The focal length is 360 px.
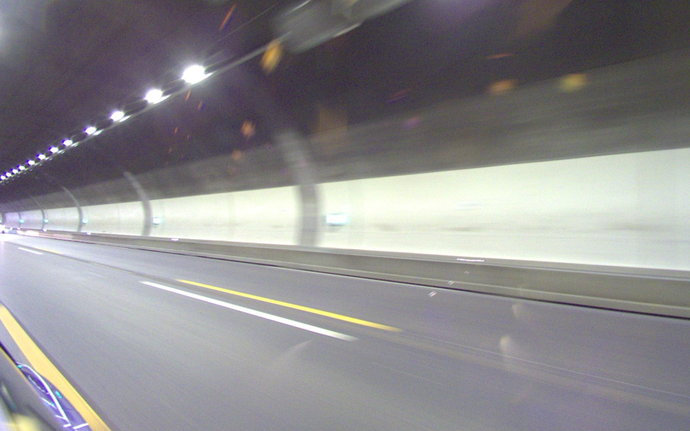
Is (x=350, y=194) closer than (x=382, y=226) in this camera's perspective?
No

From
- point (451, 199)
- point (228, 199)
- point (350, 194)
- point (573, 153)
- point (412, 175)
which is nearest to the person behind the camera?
point (573, 153)

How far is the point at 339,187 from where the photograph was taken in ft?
54.3

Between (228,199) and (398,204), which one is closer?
(398,204)

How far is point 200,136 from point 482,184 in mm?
15940

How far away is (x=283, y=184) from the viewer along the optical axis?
19.0m

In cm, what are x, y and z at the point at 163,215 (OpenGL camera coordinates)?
(-1450, 2, -2878)

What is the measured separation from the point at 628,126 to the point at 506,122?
299 centimetres

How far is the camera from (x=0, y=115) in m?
24.4

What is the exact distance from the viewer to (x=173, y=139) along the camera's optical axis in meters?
22.6

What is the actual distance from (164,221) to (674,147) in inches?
1176

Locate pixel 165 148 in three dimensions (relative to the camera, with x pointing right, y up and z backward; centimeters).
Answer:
(-1203, 439, -2403)

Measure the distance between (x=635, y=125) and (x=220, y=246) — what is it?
1282 cm

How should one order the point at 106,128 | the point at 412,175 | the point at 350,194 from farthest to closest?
the point at 106,128 > the point at 350,194 > the point at 412,175

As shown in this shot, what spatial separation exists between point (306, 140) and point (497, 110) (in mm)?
8349

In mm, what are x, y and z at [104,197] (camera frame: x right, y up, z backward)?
(-25273, 1822, -37599)

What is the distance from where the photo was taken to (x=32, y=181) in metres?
49.9

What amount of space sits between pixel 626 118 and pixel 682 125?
1107 millimetres

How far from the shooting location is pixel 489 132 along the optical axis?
11700 millimetres

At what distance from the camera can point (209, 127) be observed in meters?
19.6

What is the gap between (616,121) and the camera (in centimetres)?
971

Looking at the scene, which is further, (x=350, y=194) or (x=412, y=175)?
(x=350, y=194)

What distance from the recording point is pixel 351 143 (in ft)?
49.9
